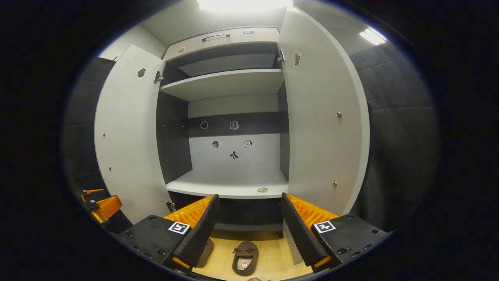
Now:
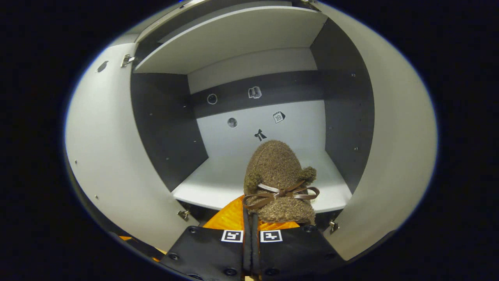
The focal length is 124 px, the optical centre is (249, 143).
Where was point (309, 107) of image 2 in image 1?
[269, 138]
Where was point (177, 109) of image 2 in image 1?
[179, 127]
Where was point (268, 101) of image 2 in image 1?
[242, 132]
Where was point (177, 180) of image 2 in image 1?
[170, 178]
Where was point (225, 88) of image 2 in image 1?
[215, 118]
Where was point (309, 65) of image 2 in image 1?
[274, 107]
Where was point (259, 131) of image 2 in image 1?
[234, 152]
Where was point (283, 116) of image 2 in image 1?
[251, 143]
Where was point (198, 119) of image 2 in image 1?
[190, 138]
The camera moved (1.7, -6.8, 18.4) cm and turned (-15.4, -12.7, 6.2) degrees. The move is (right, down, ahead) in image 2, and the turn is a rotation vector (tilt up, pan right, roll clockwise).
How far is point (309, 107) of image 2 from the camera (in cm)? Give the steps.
Match in image 1: (269, 138)
Lens distortion: too large to triangulate
Estimated depth ≈ 36.9 cm
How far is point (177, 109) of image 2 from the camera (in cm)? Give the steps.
Match in image 1: (179, 127)
Lens distortion: too large to triangulate
Estimated depth ≈ 37.9 cm
